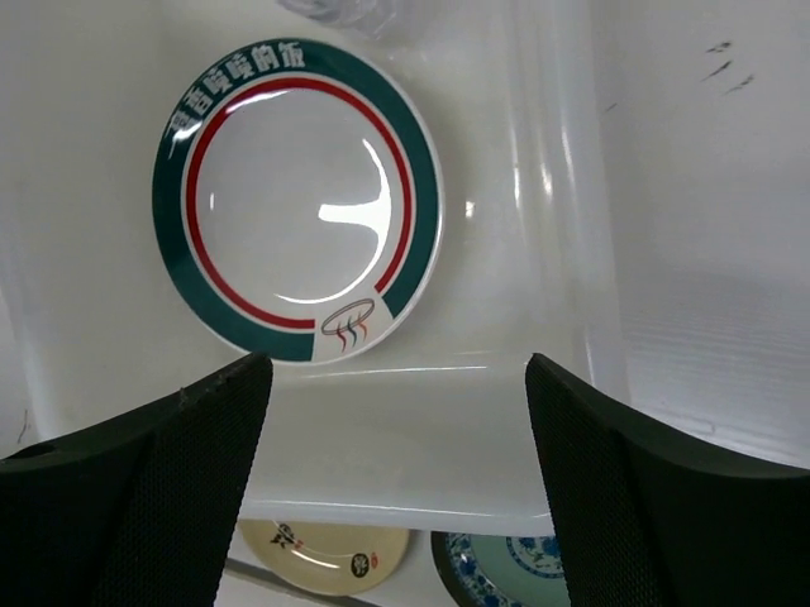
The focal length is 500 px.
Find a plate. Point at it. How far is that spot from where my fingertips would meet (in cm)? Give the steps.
Where the fingertips would meet: at (396, 363), depth ≈ 14.9 cm
Plate: at (299, 199), depth ≈ 32.8 cm
Forward = object depth - fingertip depth = 32.8 - 14.9 = 17.9 cm
Right of the fingertips ≈ -7.1 cm
Down from the fingertips ≈ -8.6 cm
Distance = √(forward² + right² + down²) = √(17.9² + (-7.1)² + (-8.6)²) = 21.1 cm
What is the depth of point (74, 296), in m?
0.304
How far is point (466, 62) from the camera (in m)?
0.293
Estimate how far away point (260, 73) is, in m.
0.295
